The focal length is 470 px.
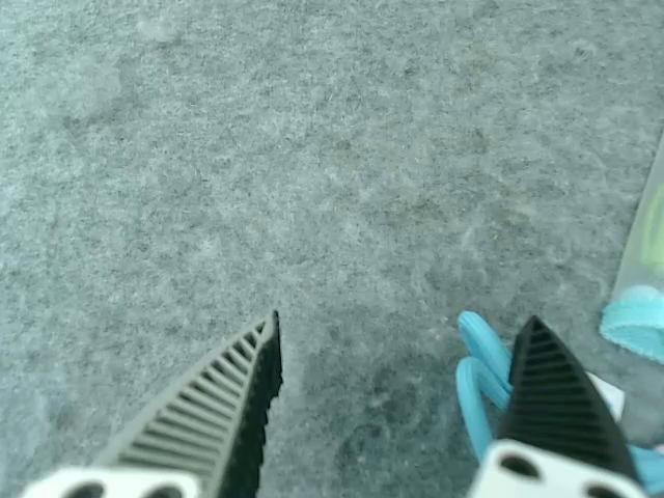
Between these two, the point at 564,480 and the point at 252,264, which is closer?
the point at 564,480

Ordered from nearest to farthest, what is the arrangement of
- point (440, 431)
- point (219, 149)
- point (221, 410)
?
point (221, 410) < point (440, 431) < point (219, 149)

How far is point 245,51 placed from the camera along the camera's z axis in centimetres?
21.3

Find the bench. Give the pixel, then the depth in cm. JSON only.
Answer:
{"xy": [311, 156], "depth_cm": 19.0}

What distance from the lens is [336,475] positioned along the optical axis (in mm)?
147

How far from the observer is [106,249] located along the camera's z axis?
7.13 inches

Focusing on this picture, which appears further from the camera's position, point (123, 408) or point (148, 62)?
point (148, 62)

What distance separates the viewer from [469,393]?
138mm

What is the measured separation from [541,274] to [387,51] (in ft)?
0.380

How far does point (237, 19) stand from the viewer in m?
0.221

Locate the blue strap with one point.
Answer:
[479, 363]

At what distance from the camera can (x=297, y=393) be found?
0.157m

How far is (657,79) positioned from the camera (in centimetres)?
19.3

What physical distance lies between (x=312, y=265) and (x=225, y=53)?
11.1cm

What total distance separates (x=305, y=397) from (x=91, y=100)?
0.160 meters

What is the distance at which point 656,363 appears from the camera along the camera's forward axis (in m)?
0.151

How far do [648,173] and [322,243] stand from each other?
0.127 m

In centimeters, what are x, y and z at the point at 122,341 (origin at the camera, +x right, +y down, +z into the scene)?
(-7.4, 3.2, 16.8)

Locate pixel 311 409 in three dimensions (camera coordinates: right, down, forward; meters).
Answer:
(-0.006, 0.052, 0.155)
